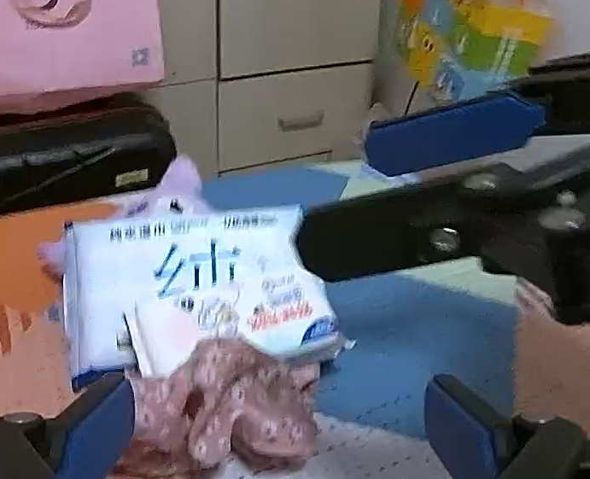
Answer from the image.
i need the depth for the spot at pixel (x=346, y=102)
127.9 cm
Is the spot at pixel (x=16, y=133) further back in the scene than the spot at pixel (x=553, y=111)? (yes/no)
yes
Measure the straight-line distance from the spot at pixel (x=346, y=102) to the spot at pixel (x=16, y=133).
68.3 cm
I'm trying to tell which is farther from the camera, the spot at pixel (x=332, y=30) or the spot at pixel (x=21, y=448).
the spot at pixel (x=332, y=30)
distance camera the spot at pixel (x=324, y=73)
121.9 cm
